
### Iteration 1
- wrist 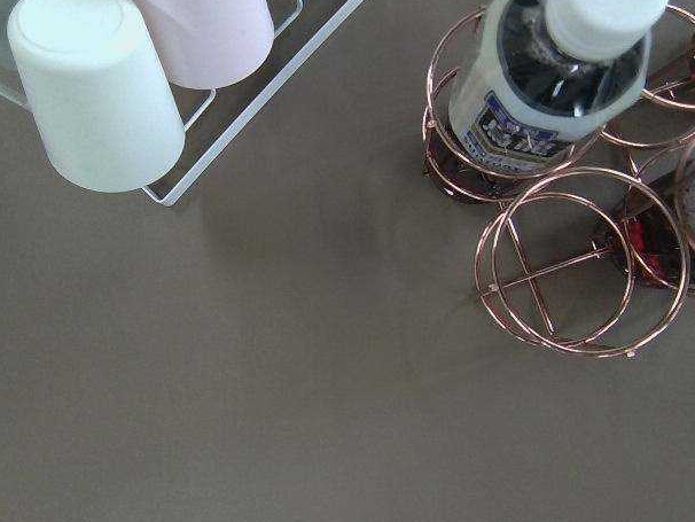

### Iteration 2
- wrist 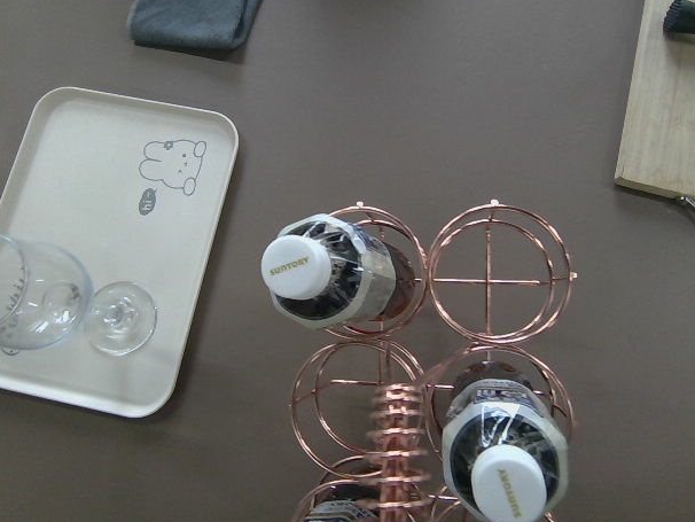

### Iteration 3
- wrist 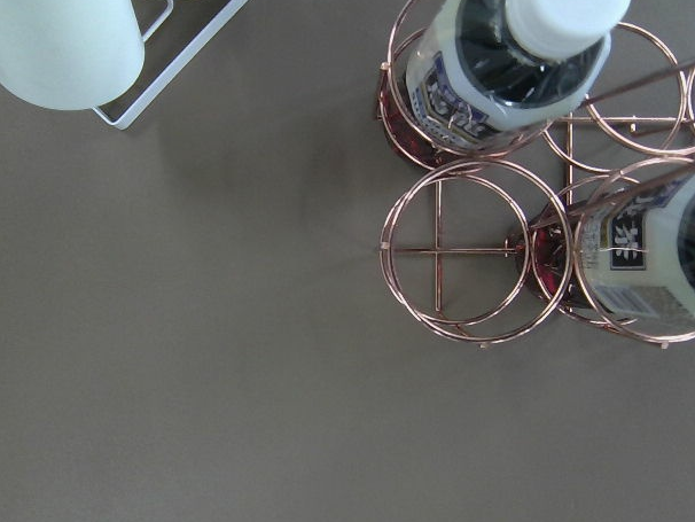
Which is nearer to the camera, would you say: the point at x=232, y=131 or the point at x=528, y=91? the point at x=528, y=91
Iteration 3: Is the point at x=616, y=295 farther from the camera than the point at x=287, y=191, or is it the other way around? the point at x=287, y=191
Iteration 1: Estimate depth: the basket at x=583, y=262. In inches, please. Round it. 14 inches
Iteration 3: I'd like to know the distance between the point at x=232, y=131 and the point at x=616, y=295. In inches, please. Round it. 10 inches
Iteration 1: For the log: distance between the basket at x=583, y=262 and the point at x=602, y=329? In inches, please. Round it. 2 inches
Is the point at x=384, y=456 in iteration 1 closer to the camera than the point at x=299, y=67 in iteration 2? yes
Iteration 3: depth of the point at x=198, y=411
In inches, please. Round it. 14 inches
